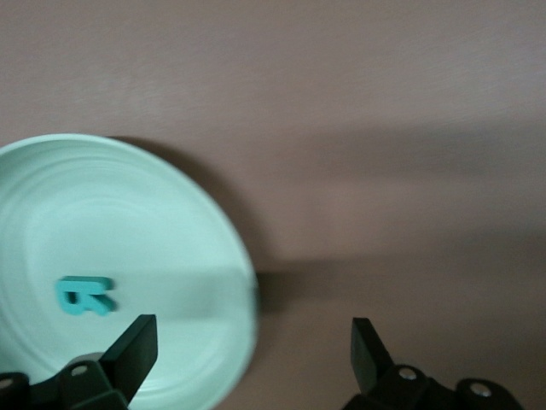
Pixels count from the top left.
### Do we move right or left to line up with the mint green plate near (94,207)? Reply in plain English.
The mint green plate near (94,207) lies to the gripper's left.

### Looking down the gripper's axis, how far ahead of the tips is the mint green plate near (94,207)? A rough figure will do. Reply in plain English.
The approach depth from the fingertips to the mint green plate near (94,207) is about 5 centimeters.

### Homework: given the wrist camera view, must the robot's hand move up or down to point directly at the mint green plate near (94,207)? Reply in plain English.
In the camera picture, the jaws need to travel toward the mint green plate near (94,207) by going up.

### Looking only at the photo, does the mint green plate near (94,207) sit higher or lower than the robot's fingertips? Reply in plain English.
The mint green plate near (94,207) is higher in the photo.

